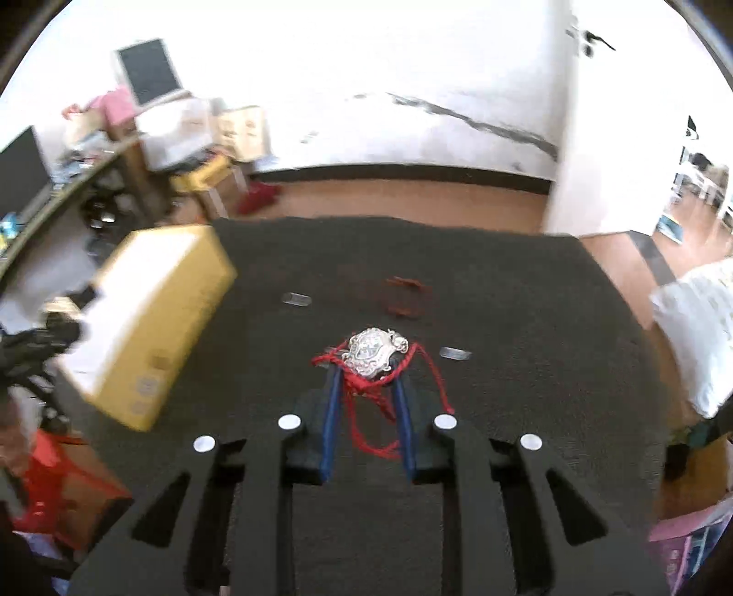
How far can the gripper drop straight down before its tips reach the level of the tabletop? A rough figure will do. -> about 0.16 m
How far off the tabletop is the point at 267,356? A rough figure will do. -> about 0.00 m
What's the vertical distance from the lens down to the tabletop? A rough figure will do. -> about 0.28 m
